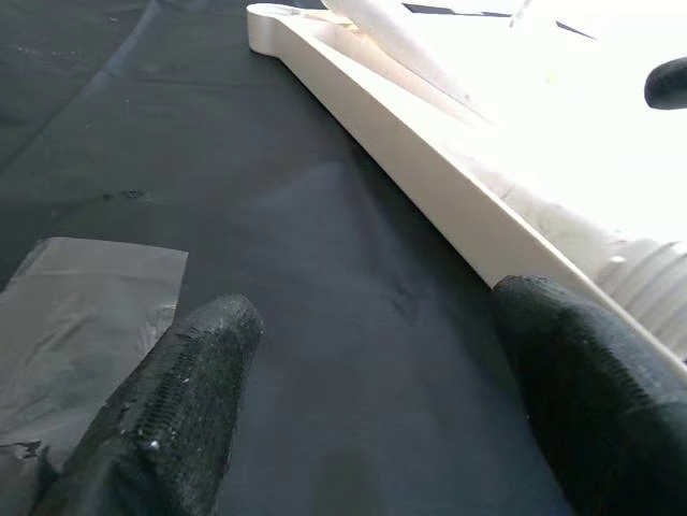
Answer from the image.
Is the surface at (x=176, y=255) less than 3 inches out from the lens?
No.
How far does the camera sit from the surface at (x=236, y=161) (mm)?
Approximately 241 millimetres.
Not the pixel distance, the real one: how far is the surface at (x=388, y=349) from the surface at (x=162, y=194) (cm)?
Approximately 13.2 centimetres.
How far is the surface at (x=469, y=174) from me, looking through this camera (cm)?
Approximately 19.0 centimetres.
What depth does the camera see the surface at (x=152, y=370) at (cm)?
Approximately 6.7 centimetres.
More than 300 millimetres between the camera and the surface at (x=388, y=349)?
No.
